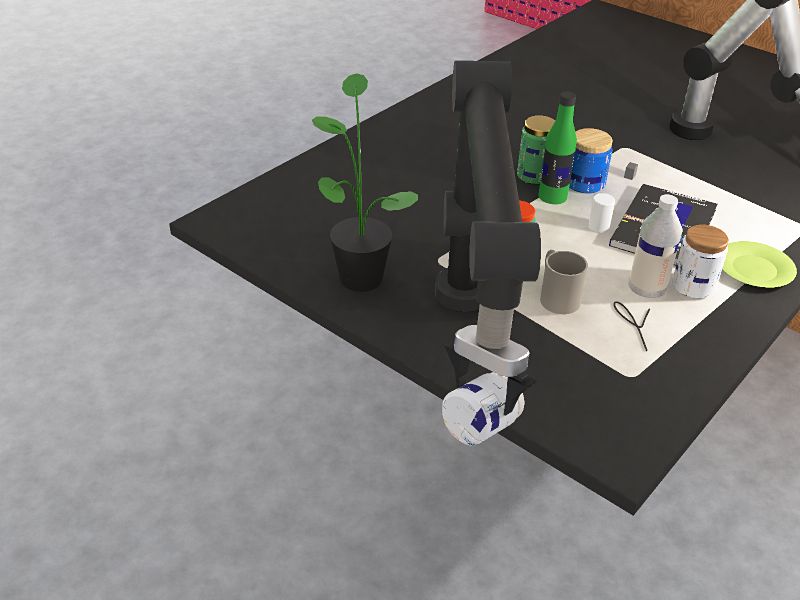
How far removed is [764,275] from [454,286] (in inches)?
23.38

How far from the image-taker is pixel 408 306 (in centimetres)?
162.2

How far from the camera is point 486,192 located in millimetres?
1206

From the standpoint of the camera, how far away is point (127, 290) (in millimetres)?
2937

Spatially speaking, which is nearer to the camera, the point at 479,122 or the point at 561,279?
the point at 479,122

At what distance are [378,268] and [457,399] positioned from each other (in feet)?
1.447

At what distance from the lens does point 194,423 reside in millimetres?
2501

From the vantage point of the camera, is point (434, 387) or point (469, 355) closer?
point (469, 355)

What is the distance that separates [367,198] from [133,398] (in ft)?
3.533

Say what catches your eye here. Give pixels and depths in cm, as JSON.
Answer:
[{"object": "plate", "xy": [758, 264], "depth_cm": 173.6}, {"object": "cylinder", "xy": [601, 212], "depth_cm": 178.0}]

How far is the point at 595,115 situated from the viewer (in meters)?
2.191

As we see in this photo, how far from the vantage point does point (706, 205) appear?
1.868 metres

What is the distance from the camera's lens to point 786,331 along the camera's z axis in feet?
9.376

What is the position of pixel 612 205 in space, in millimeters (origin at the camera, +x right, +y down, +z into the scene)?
(412, -183, 1776)

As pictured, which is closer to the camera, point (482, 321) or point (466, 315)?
point (482, 321)

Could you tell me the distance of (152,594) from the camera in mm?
2092

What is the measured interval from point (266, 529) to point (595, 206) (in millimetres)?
1121

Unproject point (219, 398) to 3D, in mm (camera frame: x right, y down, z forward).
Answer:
(-507, 277, 2576)
